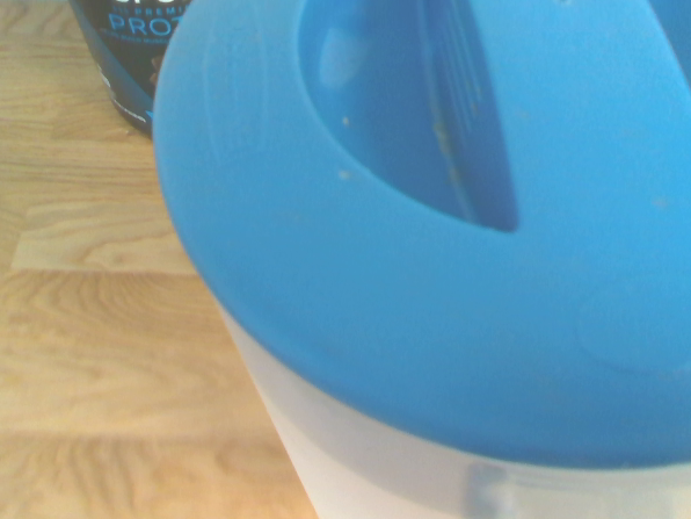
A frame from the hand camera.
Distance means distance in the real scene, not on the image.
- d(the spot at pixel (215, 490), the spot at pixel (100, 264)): 0.156 m
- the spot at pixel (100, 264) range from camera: 0.433 m
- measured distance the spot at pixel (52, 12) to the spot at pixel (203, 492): 0.376 m
